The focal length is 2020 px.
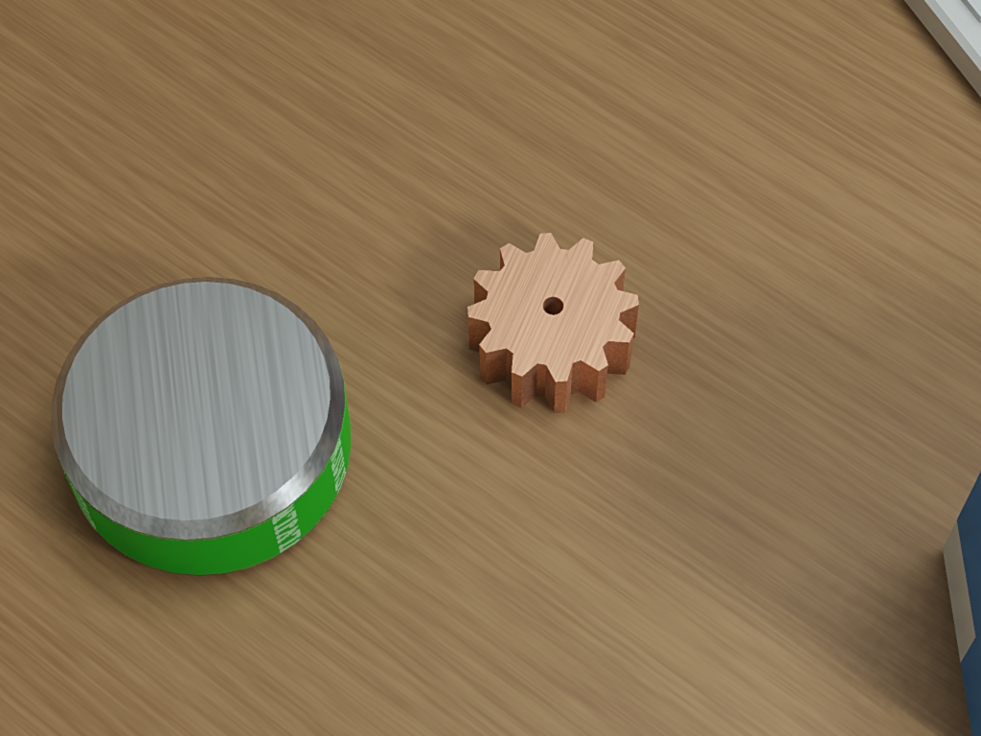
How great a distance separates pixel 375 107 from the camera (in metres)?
0.669

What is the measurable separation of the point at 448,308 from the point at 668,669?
13.5 cm

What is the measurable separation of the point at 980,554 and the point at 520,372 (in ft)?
0.469

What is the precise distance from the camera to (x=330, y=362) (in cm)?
58.7

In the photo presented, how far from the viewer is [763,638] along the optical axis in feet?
1.908

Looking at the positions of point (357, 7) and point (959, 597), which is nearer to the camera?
point (959, 597)

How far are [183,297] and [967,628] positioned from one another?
9.65 inches

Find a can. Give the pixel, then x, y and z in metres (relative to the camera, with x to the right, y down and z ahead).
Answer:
(202, 425), at (-0.082, 0.017, 0.575)

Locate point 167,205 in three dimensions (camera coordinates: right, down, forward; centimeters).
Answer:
(-10.4, -5.2, 65.2)

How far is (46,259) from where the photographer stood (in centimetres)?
64.3

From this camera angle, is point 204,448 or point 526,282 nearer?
point 204,448

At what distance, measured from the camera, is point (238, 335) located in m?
0.589

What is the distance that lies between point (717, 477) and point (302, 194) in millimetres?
164

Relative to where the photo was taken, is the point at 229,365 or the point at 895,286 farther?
the point at 895,286

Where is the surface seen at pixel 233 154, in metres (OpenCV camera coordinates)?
(-0.084, -0.070, 0.661)

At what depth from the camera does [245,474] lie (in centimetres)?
56.8

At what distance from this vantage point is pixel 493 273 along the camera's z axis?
24.22 inches

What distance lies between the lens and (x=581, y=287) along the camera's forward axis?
61.3 cm
